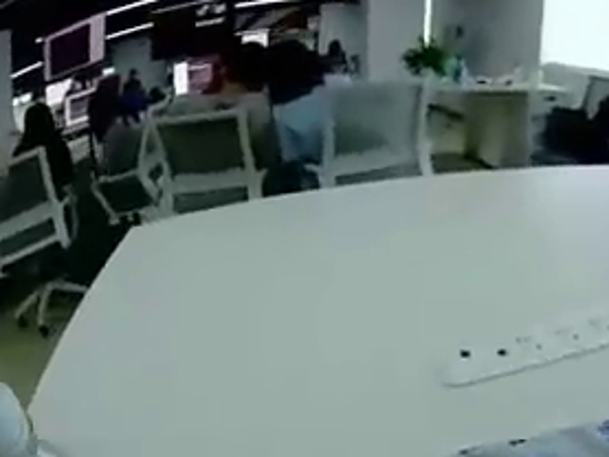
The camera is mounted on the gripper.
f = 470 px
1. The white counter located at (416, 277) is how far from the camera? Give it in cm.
53.1 centimetres
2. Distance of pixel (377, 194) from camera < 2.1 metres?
yes
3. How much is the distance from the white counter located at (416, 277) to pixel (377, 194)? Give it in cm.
33.7 centimetres
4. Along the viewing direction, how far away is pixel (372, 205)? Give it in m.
0.793 metres
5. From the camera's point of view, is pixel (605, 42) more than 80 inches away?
yes
